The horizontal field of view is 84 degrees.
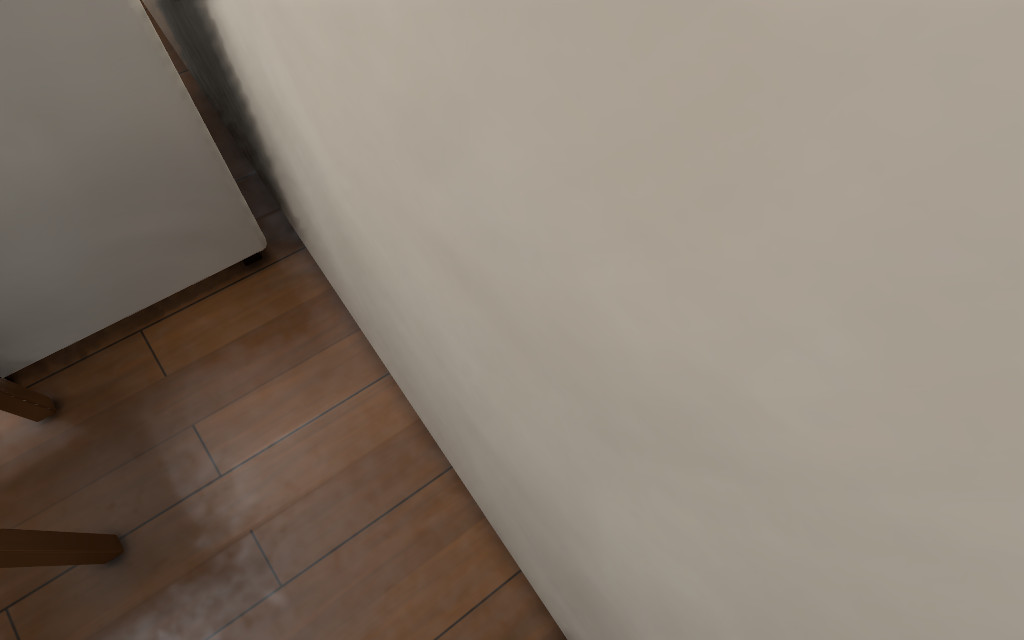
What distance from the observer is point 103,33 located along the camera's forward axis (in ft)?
2.554

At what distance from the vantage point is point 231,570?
3.960 ft

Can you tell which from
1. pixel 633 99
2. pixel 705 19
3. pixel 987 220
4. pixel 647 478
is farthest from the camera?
pixel 647 478

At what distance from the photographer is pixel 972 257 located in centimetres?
13.8

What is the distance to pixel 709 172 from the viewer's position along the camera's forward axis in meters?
0.194

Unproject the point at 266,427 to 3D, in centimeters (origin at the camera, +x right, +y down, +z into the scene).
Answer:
(-57.5, 25.2, 132.6)

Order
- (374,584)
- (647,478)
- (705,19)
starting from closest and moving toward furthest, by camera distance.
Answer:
(705,19) < (647,478) < (374,584)

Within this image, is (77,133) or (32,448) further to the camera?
(32,448)

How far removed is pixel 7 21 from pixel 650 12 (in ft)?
2.922

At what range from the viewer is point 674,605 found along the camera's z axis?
0.479 metres

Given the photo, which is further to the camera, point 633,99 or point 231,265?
point 231,265

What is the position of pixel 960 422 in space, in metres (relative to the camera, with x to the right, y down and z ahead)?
(0.130, 0.030, 0.165)

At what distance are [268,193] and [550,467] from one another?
4.284ft

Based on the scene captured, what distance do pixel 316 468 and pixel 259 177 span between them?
0.824 m

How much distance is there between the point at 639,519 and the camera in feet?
1.441

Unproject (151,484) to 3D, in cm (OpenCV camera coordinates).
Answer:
(-79.6, 36.3, 124.9)

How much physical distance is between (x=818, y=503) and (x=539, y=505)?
1.718ft

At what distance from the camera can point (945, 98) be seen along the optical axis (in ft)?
0.413

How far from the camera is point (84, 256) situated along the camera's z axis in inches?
42.19

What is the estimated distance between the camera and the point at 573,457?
1.633 feet

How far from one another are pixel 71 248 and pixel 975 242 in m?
1.293

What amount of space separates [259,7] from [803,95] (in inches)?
24.13

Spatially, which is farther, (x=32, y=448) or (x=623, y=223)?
(x=32, y=448)
